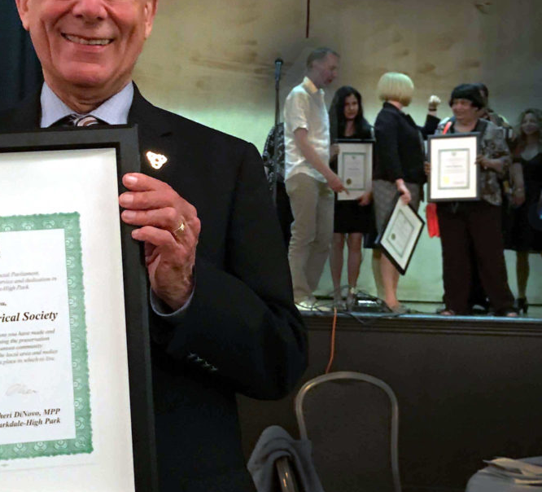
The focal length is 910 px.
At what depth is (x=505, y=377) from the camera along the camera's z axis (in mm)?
4678

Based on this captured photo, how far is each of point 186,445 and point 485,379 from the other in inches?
154

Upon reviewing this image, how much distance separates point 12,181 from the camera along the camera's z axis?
0.85 m

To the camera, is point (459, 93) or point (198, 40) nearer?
point (459, 93)

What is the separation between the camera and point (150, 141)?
1064 mm

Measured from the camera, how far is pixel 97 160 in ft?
2.79

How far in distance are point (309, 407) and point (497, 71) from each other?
4.43 meters

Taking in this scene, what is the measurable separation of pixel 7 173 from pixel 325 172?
4.75 metres

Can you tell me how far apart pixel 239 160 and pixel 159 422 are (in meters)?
0.32

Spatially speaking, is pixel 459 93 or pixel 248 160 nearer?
pixel 248 160

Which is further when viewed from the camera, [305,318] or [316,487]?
[305,318]

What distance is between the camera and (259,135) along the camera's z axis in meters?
7.36

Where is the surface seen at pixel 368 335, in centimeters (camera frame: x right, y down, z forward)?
(51, 47, 478)

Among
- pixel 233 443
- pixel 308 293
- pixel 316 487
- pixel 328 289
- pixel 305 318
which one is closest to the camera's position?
pixel 233 443

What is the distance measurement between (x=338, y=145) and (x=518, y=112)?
2082mm

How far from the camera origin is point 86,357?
858 mm

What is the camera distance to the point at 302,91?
5481 mm

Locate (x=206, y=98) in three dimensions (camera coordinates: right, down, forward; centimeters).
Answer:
(-53, -120, 739)

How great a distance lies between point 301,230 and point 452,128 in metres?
1.13

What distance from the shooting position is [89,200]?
2.80 ft

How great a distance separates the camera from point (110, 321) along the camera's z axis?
2.82ft

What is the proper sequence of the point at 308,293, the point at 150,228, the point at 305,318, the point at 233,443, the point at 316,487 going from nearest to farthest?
the point at 150,228 < the point at 233,443 < the point at 316,487 < the point at 305,318 < the point at 308,293

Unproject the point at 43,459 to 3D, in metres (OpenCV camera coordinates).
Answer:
(-0.21, 0.20, 0.84)
